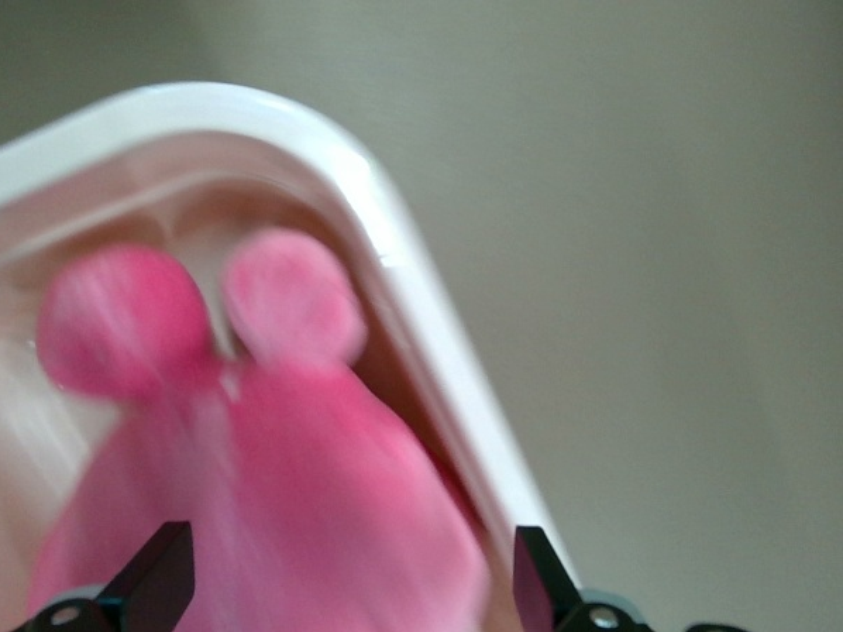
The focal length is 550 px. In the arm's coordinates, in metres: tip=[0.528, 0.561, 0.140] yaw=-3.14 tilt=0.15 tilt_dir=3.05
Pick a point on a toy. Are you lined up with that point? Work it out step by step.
Toy: pixel (340, 564)
Where the gripper would land: (350, 494)
Gap right in the picture ≈ -0.005 m
Gap up in the picture ≈ -0.023 m
Picture right, in the arm's axes = (cos(yaw), sin(yaw)) = (cos(-3.14), sin(-3.14)) = (-1.000, -0.002)
Picture up, in the arm's axes = (-sin(yaw), cos(yaw)) = (0.002, -1.000)
Move = gap right · picture right + gap up · picture up = -0.005 · (-1.000, -0.002) + (-0.023) · (0.002, -1.000) = (0.005, 0.023) m
Goal = tip + move = (0.528, 0.561) + (0.005, 0.023) = (0.533, 0.584) m
Length of the move = √(0.005² + 0.023²) = 0.024 m
Lined up (within 0.02 m)? 0.024 ≥ 0.02, so no
